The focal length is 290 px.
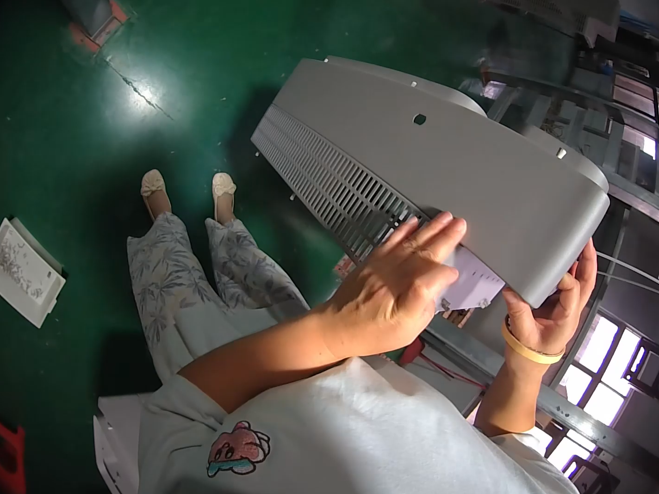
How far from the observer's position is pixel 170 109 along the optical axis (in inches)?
31.61

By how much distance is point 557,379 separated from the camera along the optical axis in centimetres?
127.5

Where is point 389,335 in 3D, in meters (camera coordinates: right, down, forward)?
(0.048, 0.073, 0.222)

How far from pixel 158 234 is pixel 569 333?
34.24 inches

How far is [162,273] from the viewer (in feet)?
1.73

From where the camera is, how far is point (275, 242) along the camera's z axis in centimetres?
136.1

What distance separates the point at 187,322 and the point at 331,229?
0.27m

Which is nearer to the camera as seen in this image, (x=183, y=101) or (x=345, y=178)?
(x=345, y=178)

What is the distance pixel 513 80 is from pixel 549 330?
239.3 centimetres

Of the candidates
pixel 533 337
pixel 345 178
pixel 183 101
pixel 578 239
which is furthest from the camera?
pixel 183 101

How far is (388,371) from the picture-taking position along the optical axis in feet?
0.84

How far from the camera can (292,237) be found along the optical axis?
4.628ft

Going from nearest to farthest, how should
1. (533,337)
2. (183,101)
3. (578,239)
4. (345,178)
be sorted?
(578,239), (533,337), (345,178), (183,101)

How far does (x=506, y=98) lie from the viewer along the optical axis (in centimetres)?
174.3

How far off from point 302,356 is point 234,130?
1014mm

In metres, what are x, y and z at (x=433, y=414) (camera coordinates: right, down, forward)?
(0.087, 0.146, 0.203)

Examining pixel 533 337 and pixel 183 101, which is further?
pixel 183 101

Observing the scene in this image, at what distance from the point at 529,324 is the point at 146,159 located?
1.11 meters

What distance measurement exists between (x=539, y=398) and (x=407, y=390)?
1.14 metres

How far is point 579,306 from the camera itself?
183 millimetres

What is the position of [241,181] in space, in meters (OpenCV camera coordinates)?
(-0.373, -0.275, 1.141)

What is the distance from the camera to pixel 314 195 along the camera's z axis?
37.7 cm
